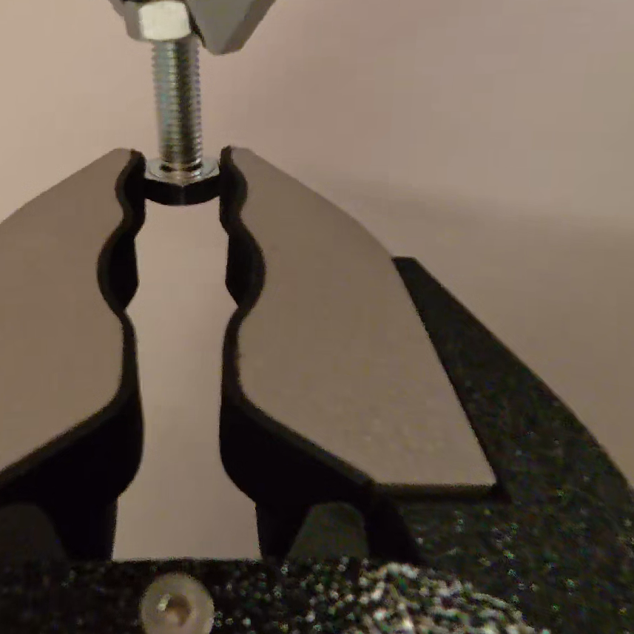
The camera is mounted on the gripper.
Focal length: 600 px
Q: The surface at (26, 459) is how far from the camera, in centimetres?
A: Approximately 6 cm
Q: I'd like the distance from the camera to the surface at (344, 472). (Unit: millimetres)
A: Approximately 72 mm
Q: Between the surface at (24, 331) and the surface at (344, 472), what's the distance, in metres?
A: Approximately 0.04 m
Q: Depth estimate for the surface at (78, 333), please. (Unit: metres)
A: Approximately 0.08 m
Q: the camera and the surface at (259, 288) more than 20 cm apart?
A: No
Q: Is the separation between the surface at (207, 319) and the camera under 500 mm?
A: Yes
